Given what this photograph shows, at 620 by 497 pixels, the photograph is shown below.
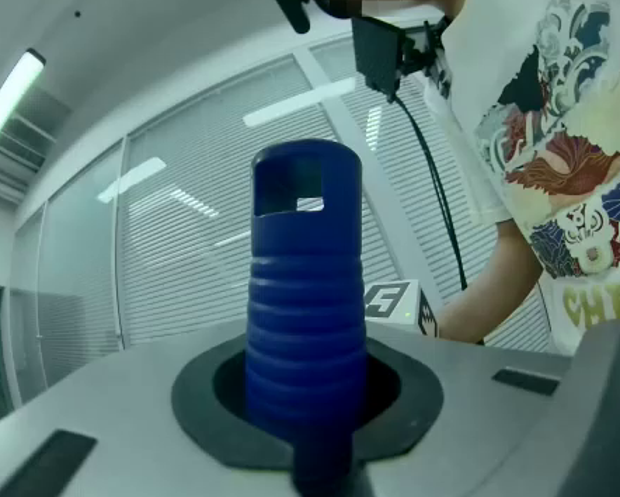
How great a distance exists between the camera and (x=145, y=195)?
0.933 meters

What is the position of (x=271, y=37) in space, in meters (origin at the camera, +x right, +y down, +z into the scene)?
(-0.229, -1.369, 0.948)

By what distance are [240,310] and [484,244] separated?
92.5 cm

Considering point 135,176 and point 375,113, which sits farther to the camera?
point 135,176

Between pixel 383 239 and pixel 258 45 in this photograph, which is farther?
pixel 258 45

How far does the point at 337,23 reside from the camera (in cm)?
91.4

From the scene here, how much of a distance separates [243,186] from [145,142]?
0.876m

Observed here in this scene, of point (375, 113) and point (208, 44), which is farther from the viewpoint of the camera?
point (208, 44)

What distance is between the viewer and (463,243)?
2.241ft

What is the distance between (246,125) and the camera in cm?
89.8

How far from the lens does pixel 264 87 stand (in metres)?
0.927

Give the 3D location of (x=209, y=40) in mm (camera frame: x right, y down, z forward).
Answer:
(-723, -1506, 982)

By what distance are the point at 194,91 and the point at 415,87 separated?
4.232 feet

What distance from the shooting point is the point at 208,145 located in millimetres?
915

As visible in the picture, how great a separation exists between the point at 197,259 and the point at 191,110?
921 millimetres

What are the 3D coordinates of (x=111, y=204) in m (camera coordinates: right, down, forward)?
(-1.212, -0.220, 0.963)

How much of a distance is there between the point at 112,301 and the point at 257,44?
5.851 ft

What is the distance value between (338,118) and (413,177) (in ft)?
1.360

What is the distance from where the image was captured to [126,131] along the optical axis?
3.361ft

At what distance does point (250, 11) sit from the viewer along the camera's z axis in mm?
966

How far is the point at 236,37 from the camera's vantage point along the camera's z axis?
0.966 metres
